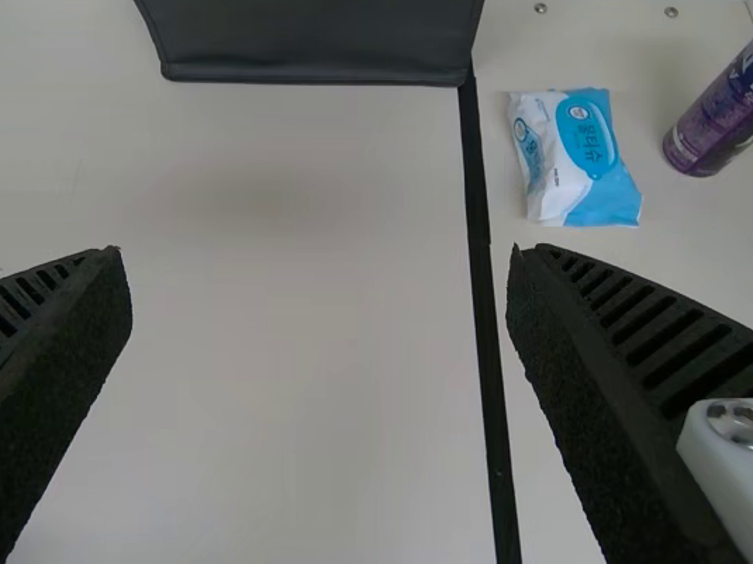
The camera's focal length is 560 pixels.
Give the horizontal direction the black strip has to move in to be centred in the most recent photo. Left
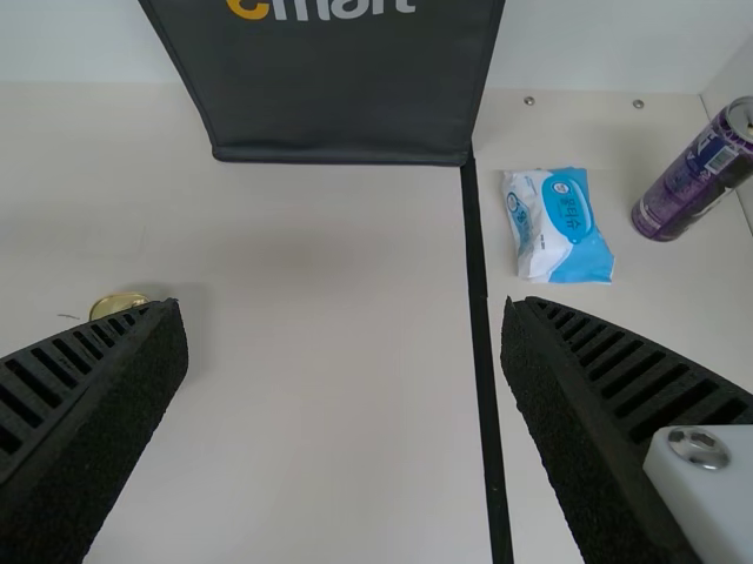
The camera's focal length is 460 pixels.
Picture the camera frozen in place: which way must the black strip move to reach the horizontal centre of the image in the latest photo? Left
